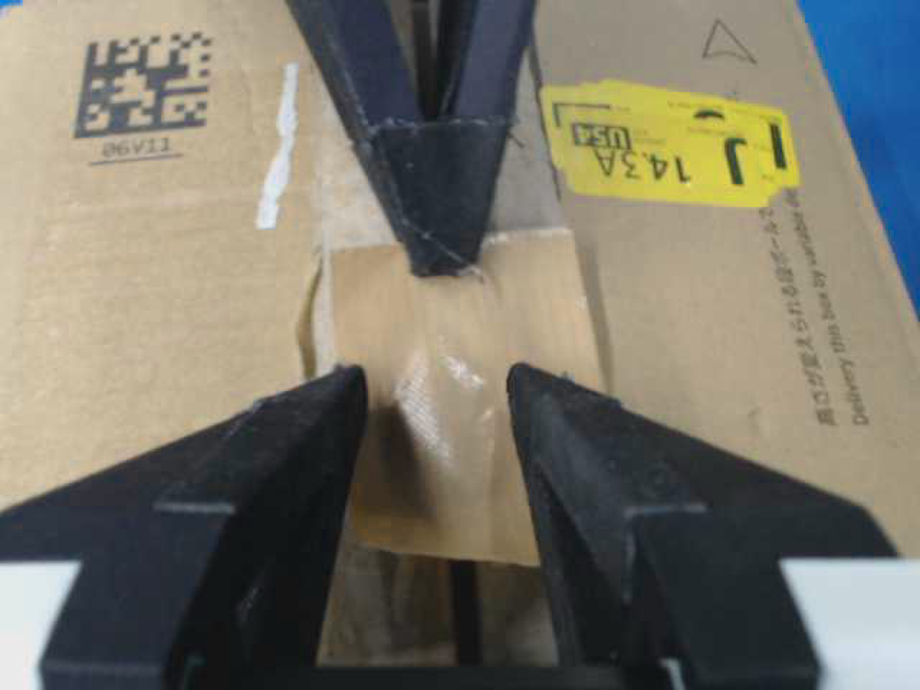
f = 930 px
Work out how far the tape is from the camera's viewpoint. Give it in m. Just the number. 0.165
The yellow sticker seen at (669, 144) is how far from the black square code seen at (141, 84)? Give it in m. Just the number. 0.125
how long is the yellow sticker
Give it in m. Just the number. 0.057
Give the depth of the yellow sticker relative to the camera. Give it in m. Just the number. 0.210
